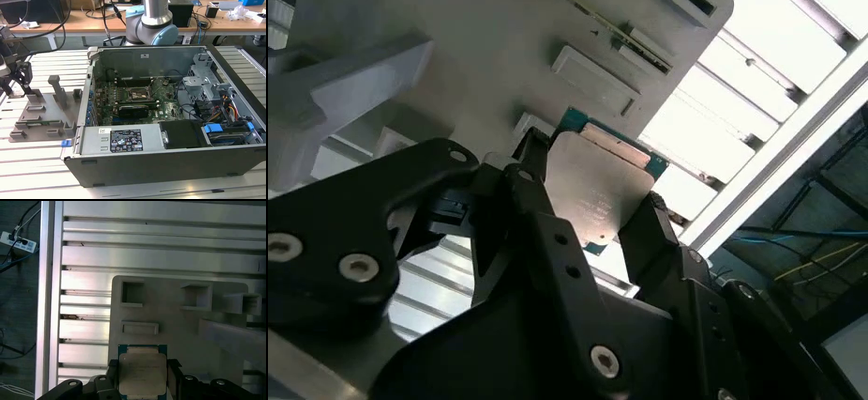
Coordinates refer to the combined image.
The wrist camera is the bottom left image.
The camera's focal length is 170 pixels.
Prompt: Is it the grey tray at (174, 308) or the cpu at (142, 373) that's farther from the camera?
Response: grey tray

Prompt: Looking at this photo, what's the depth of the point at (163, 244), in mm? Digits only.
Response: 265

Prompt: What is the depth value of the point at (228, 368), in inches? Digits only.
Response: 10.3

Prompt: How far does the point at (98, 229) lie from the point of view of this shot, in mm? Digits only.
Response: 265

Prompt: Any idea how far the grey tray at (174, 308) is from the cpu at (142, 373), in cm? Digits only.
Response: 13.8

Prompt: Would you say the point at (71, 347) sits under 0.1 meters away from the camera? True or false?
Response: false

